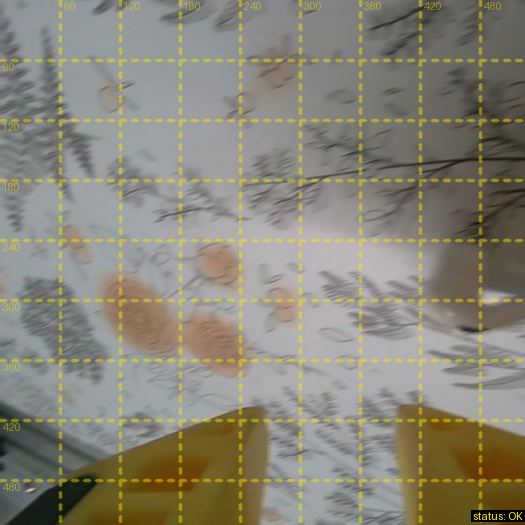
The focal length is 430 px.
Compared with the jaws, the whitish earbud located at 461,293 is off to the right.
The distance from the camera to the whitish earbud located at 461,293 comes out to 5 inches.
